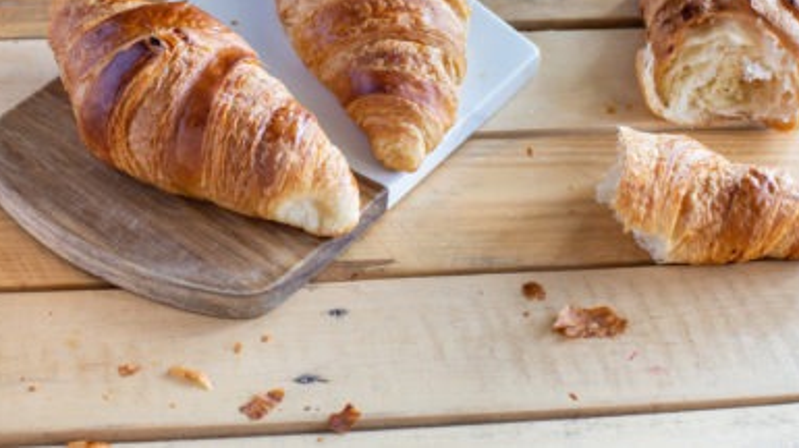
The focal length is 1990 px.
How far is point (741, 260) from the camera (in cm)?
81.8
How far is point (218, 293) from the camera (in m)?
0.787
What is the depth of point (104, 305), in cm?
79.7
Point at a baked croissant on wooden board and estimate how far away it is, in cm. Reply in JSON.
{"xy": [194, 108], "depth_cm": 80.6}
